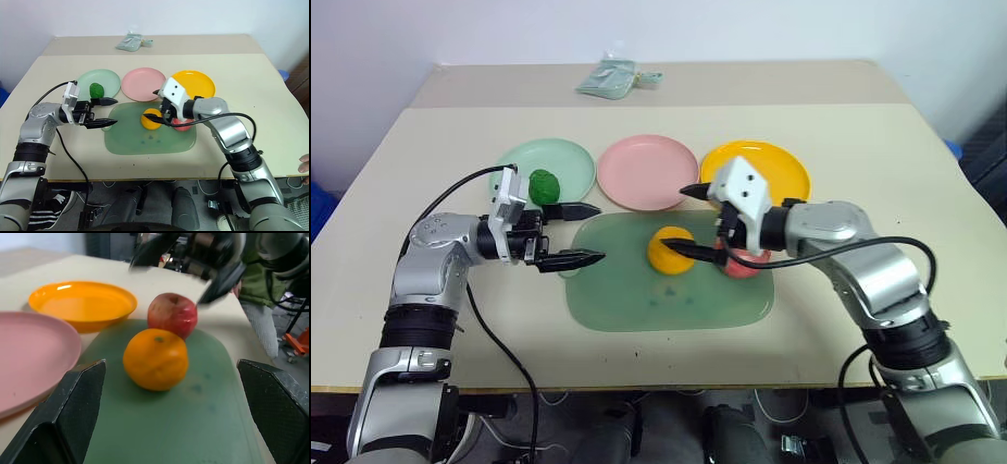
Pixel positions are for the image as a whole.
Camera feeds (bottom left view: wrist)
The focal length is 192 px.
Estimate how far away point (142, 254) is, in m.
0.19
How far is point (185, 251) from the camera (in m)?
0.22
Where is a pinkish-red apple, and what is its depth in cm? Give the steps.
Location: (172, 314)
Edge pixels: (149, 306), (196, 322)
Size in the image = sqrt((196 - 149)**2 + (322 - 306)**2) = 50 px
Real size ~ 7.4 cm
Distance from the camera = focal length * real size / size in the image = 192 * 7.4 / 50 = 28.4 cm
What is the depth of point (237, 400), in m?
0.23
